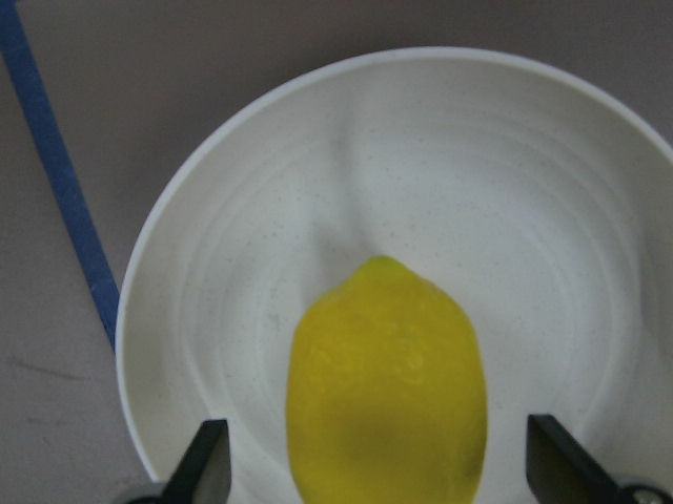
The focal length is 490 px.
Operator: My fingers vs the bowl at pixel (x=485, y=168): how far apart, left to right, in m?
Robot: 0.037 m to the right.
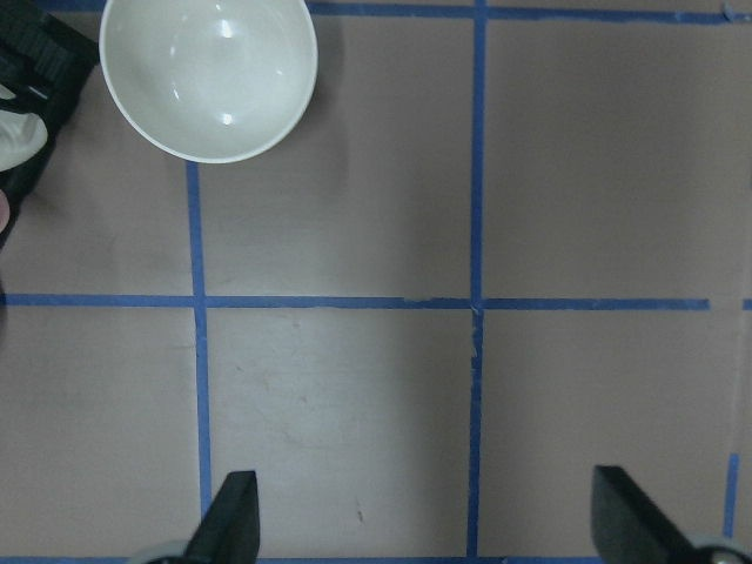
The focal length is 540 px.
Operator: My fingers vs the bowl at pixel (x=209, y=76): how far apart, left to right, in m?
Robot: 0.152 m to the left.
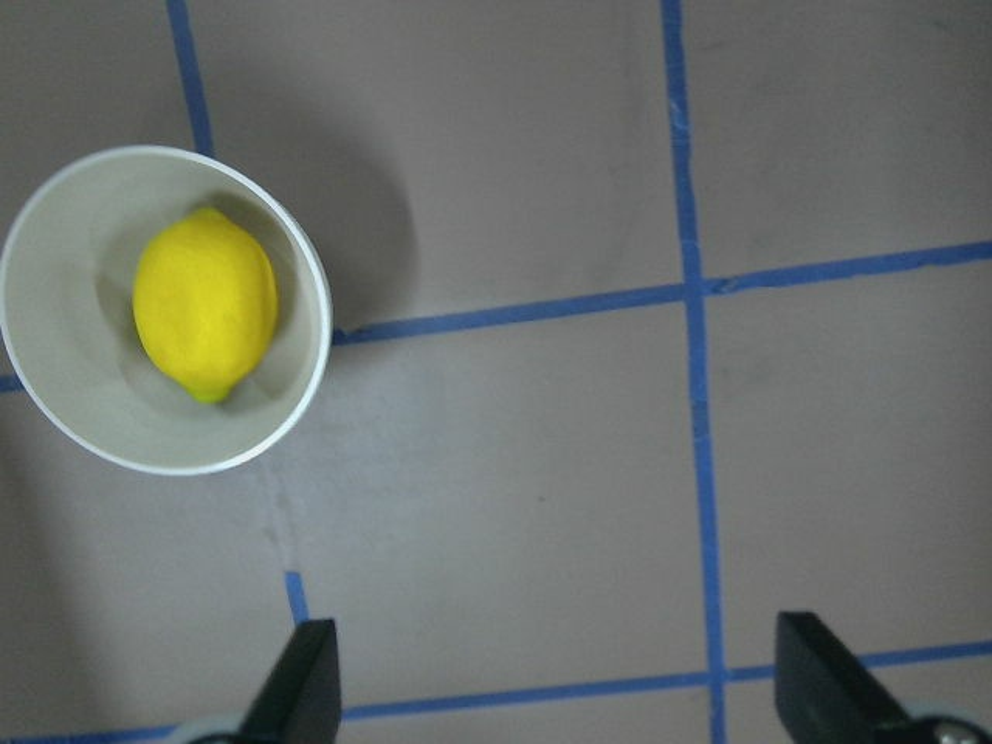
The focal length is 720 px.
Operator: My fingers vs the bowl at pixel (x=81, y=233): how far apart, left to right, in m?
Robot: 0.210 m to the left.
